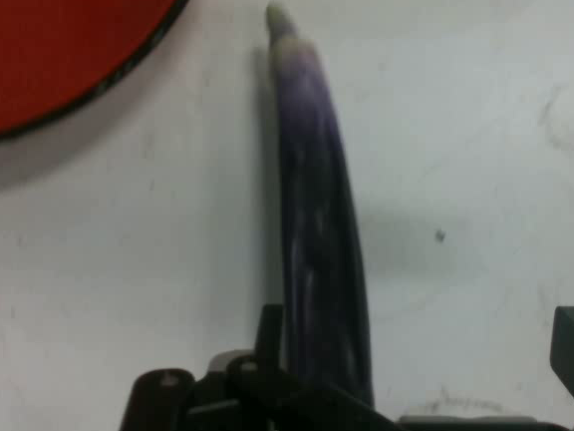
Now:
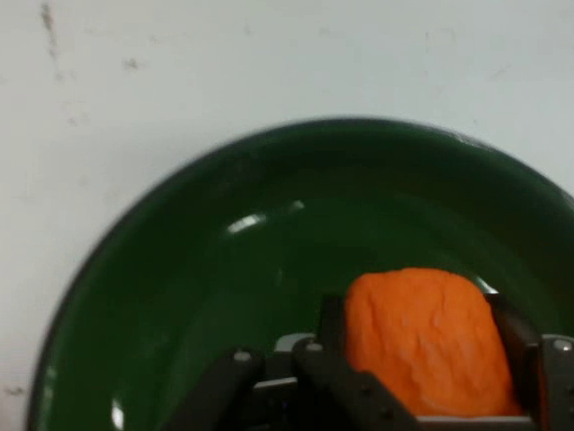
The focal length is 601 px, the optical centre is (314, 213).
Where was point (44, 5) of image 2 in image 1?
out of view
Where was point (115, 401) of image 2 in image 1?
out of view
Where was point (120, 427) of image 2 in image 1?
out of view
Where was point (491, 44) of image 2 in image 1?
out of view
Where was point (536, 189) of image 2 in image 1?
out of view
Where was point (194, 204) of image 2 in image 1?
out of view
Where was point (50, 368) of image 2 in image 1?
out of view
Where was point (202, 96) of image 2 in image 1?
out of view
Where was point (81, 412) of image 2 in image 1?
out of view
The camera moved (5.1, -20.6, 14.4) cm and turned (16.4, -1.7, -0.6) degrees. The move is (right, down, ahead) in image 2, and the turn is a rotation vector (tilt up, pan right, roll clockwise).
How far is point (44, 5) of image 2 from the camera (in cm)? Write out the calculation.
Same point in image 1: out of view, so can't triangulate
Depth ≈ 32.8 cm
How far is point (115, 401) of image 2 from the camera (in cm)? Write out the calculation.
Same point in image 1: out of view, so can't triangulate
Depth ≈ 22.0 cm
